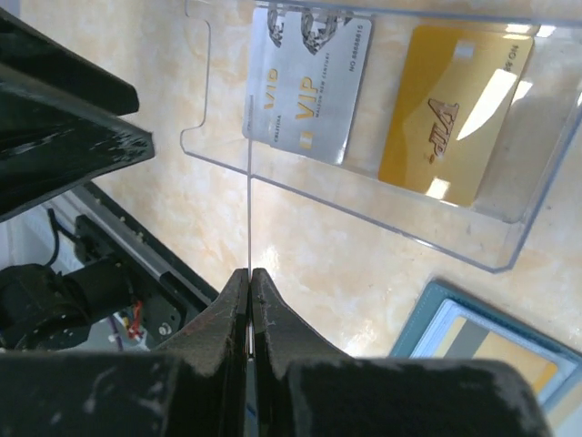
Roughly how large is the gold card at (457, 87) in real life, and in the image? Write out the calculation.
True span ≈ 8.6 cm
Endpoints: (425, 193), (475, 31)
Span in pixels = √((475 − 425)² + (193 − 31)²) = 170 px
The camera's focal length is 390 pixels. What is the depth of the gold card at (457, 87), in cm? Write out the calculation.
Distance = focal length × true span / span in pixels = 390 × 8.6 / 170 = 19.7 cm
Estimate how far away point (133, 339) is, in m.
0.49
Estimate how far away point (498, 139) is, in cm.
20.1
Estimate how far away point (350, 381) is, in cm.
3.2
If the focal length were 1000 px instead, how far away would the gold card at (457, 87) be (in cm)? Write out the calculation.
Distance = focal length × true span / span in pixels = 1000 × 8.6 / 170 = 50.6 cm
